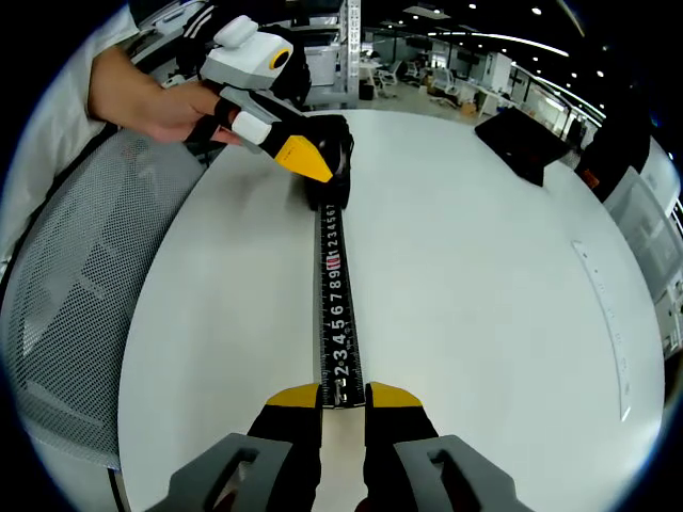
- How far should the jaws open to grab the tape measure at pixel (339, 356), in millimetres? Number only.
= 20
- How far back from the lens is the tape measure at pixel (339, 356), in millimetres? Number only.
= 118
